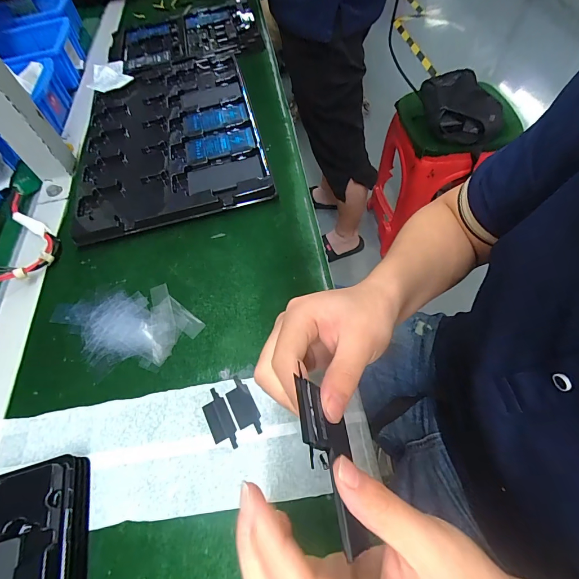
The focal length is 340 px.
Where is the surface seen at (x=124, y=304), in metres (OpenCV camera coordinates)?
(-0.163, 0.015, 0.338)

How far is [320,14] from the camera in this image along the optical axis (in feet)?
1.908

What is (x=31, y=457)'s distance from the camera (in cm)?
27.3

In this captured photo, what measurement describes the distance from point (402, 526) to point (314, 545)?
0.098 meters

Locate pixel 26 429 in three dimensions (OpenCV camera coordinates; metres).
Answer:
(-0.219, 0.117, 0.285)

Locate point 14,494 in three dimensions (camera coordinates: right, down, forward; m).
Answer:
(-0.183, 0.137, 0.228)

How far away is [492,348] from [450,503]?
0.239 meters

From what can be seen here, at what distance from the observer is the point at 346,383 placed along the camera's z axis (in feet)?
0.619

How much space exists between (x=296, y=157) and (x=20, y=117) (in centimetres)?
31.1

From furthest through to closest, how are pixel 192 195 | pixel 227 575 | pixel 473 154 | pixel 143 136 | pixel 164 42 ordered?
pixel 473 154 > pixel 164 42 > pixel 143 136 > pixel 192 195 > pixel 227 575

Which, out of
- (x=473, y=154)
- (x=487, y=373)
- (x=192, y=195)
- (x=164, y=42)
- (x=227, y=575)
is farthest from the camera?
(x=473, y=154)

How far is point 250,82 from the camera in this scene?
514mm

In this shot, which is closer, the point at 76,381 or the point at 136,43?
the point at 76,381

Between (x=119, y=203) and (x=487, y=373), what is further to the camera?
(x=119, y=203)

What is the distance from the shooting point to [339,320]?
0.209m

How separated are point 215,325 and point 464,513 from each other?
0.346 metres

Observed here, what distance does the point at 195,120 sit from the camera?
459 millimetres

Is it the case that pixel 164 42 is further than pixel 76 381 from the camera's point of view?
Yes

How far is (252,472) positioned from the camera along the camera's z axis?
249 millimetres

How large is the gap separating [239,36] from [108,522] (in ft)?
2.269

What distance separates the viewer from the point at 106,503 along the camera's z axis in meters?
0.249

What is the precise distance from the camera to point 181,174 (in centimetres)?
40.1

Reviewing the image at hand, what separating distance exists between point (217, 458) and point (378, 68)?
1487 millimetres
